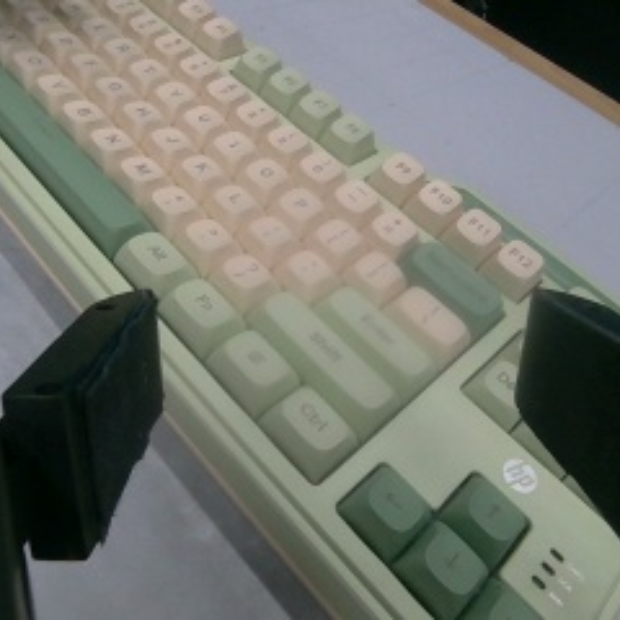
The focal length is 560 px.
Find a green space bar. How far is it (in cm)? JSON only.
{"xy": [104, 213], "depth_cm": 18.0}
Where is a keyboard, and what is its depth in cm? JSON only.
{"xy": [184, 174], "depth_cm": 20.0}
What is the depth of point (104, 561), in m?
0.142
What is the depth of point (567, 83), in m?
0.447
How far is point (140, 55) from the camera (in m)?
0.241
